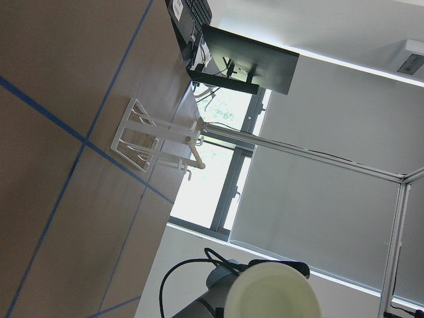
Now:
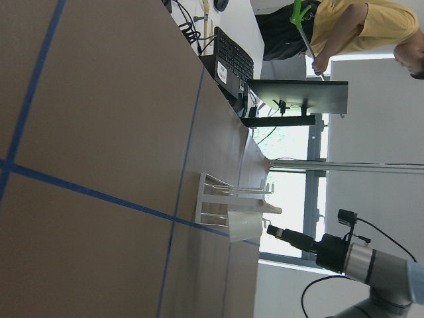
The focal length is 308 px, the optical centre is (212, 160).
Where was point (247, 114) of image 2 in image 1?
[193, 67]
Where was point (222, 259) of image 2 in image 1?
[131, 204]
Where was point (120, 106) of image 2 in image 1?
out of view
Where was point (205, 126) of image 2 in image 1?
[144, 53]
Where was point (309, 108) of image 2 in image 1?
[255, 76]
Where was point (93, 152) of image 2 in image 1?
out of view
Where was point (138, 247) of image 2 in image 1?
[32, 156]
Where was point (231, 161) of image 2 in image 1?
[165, 105]
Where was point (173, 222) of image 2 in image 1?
[84, 145]
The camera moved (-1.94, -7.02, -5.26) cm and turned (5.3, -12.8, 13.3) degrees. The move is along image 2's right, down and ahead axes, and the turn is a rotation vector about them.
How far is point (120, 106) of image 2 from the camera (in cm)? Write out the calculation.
Same point in image 1: out of view, so can't triangulate
Depth by eye: about 52.0 cm
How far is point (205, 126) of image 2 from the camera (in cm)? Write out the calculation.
Same point in image 1: (144, 53)
Lens distortion: small
Corrected for the turn = (144, 53) rotated by (-5.3, 12.8, -13.3) degrees = (196, 96)
Disparity in y = 96 - 126 = -30 px
Pixels from centre = 96 - 160 = -64 px
Depth = (focal length * move down - pixels from centre * move ahead) / disparity = (308 * (-7.02) - (-64) * (-5.26)) / (-30) = (-2162.16 - 336.64) / (-30) = -2498.8 / (-30) = 83.3 cm
